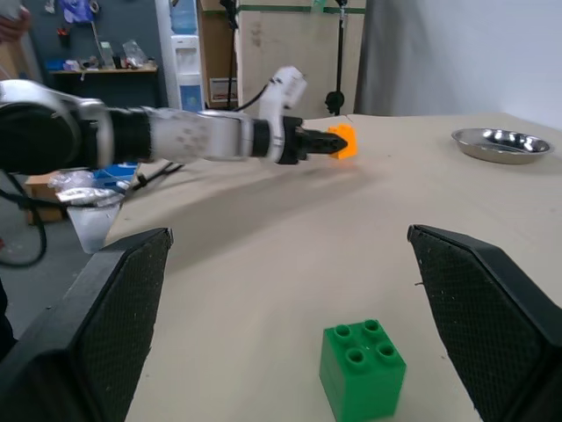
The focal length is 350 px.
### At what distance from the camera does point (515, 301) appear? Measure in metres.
Approximately 0.062 metres.

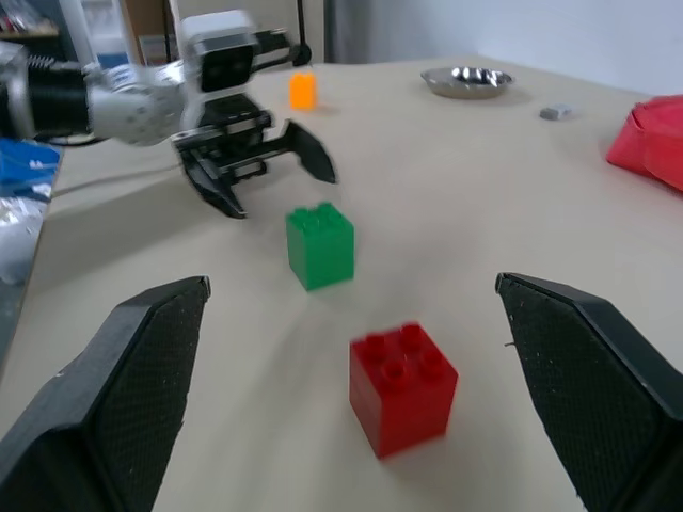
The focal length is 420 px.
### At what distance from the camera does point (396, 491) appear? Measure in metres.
Approximately 0.168 metres.

